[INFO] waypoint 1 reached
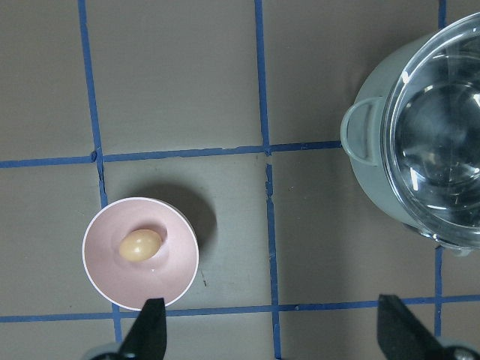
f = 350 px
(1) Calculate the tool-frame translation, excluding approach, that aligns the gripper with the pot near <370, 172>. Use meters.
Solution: Right by 0.133 m; up by 0.041 m
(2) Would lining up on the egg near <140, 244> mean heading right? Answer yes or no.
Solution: No
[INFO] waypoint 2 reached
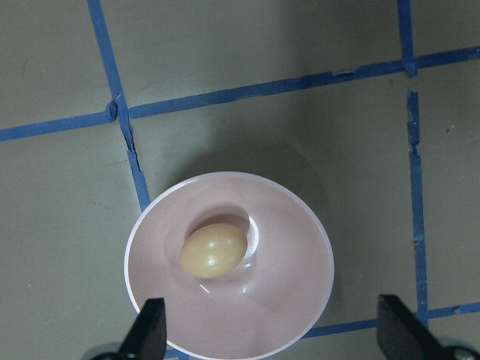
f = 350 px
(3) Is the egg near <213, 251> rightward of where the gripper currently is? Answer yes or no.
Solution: No
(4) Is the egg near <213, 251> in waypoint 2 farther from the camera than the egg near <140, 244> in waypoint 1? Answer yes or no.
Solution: No
